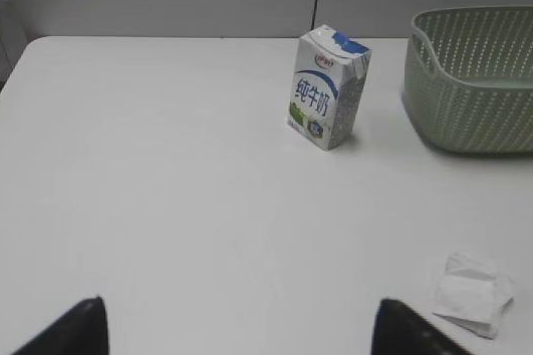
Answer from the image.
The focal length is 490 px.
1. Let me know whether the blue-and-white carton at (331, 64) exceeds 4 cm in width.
Yes
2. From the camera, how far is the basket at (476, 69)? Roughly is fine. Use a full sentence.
The basket at (476, 69) has a depth from the camera of 59 cm.
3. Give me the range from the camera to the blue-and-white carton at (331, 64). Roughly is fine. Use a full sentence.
The camera is separated from the blue-and-white carton at (331, 64) by 46 cm.
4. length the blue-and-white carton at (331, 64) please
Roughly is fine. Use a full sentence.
The real-world length of the blue-and-white carton at (331, 64) comes to approximately 11 cm.
